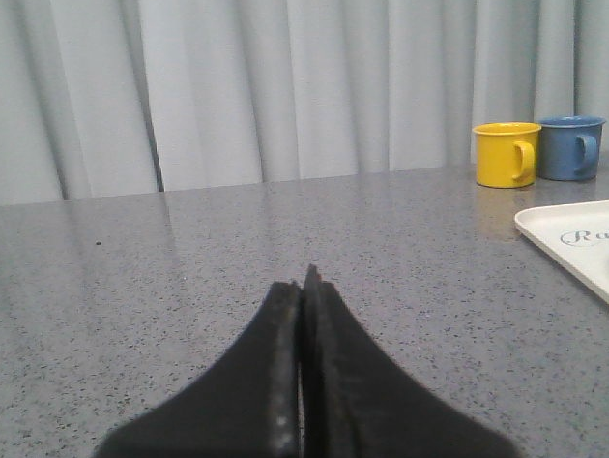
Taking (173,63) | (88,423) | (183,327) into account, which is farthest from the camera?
(173,63)

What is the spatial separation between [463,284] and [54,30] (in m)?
0.636

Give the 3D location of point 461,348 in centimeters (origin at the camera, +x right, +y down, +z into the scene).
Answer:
(9.3, 7.0, 28.6)

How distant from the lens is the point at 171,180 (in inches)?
28.37

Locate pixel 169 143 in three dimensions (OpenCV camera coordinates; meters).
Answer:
(-0.200, -0.126, 0.700)

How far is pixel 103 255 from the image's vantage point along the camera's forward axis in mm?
495

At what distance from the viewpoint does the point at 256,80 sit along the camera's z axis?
68.0 centimetres

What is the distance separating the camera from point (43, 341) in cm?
34.1

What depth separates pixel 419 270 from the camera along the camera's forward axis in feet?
1.267

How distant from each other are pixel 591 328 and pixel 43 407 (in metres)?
0.322

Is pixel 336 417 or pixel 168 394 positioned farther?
pixel 168 394

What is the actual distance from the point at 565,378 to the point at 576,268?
0.118 metres

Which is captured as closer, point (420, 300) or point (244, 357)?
point (244, 357)

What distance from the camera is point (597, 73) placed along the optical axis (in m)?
0.669

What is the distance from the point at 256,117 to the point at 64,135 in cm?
28.8

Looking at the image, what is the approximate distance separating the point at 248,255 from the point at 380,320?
0.567 ft

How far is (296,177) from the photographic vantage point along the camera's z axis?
72.3 centimetres

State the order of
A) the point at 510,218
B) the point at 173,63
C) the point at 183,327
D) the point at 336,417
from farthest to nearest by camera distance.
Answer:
the point at 173,63
the point at 510,218
the point at 183,327
the point at 336,417

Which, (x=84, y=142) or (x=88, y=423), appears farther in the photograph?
(x=84, y=142)

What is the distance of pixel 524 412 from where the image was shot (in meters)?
0.234

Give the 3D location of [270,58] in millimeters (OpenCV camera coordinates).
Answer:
(-49, -243, 667)

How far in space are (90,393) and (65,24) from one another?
0.555 meters

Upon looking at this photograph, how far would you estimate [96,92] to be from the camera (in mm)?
672
